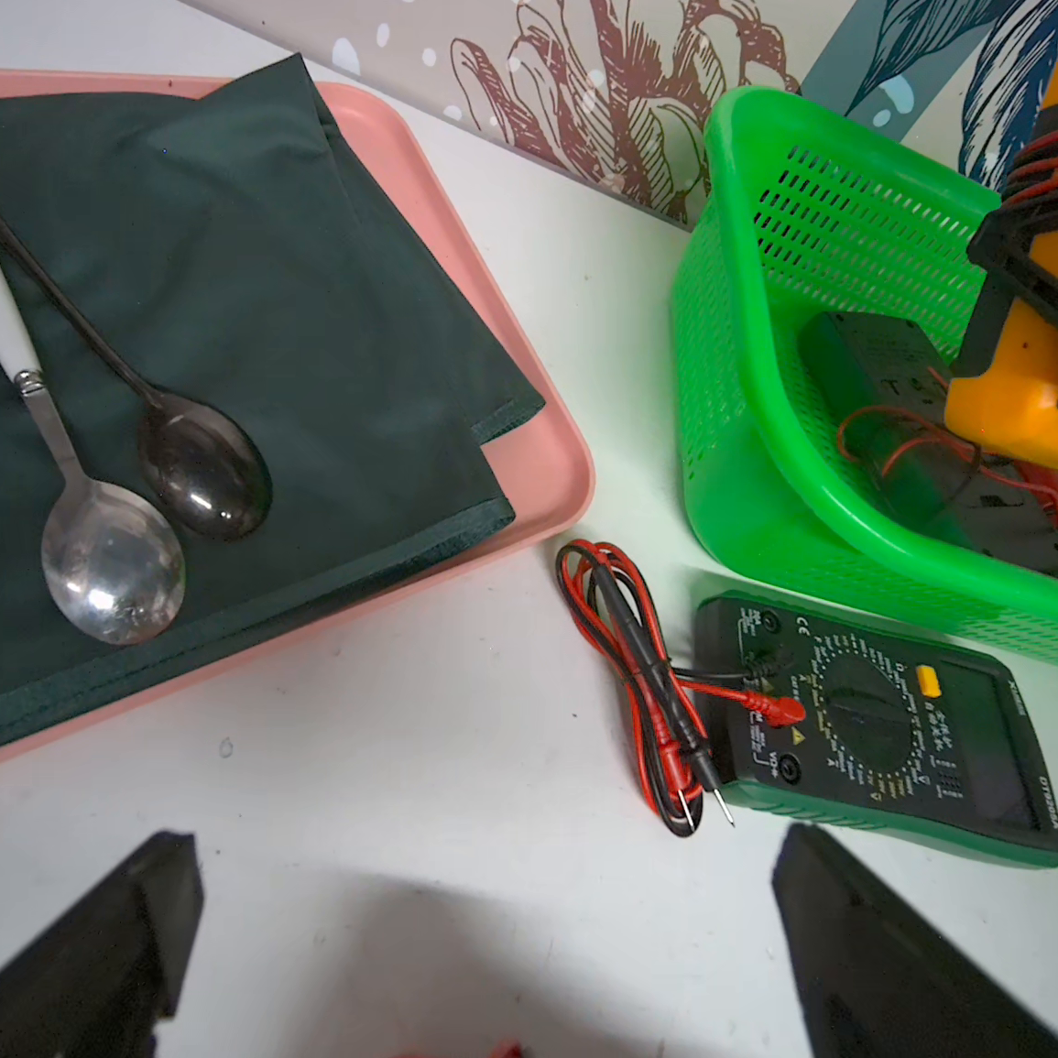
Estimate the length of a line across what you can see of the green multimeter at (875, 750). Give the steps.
True size: about 8.5 cm
Endpoints: (859, 827), (901, 637)
Apparent size = sqrt((901 - 859)^2 + (827 - 637)^2) = 195 px
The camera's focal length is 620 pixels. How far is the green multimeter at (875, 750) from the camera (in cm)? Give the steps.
Depth = focal length * true size / apparent size = 620 * 8.5 / 195 = 27.0 cm
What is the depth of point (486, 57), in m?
0.398
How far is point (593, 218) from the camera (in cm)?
39.3
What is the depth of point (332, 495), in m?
0.238
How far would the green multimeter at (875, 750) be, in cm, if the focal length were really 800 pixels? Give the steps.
Depth = focal length * true size / apparent size = 800 * 8.5 / 195 = 34.9 cm
